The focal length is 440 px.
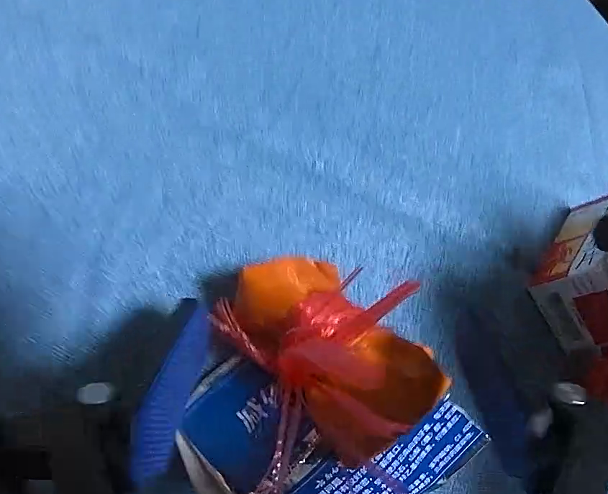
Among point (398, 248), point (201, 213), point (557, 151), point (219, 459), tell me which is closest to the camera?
point (219, 459)

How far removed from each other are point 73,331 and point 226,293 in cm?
4.7

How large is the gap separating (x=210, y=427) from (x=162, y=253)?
0.05 meters

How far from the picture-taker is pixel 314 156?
6.13 inches

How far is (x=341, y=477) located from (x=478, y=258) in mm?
105

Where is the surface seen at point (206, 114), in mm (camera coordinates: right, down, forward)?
(-34, -45, 145)

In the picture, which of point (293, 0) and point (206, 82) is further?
point (293, 0)

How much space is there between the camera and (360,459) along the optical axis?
0.325 ft

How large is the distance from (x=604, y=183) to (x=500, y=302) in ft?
0.45

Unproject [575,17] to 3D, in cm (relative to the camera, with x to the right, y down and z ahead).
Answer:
(25.0, -20.4, 30.7)

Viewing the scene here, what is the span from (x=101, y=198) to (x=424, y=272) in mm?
113

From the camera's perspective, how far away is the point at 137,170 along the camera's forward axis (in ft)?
0.43

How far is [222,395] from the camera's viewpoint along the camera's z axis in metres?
0.11

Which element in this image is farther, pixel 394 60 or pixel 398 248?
pixel 394 60

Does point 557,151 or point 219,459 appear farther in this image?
point 557,151

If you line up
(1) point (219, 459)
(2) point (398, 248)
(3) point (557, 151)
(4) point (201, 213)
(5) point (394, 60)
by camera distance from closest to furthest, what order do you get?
1. (1) point (219, 459)
2. (4) point (201, 213)
3. (2) point (398, 248)
4. (5) point (394, 60)
5. (3) point (557, 151)

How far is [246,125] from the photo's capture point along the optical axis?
0.15 metres

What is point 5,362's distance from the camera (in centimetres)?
10.1

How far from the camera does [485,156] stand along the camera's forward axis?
0.622ft

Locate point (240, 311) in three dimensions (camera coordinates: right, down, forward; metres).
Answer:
(-0.017, 0.018, 0.118)

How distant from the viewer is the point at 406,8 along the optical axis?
0.673 ft

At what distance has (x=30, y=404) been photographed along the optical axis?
0.10 metres

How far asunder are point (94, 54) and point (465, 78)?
0.571 feet
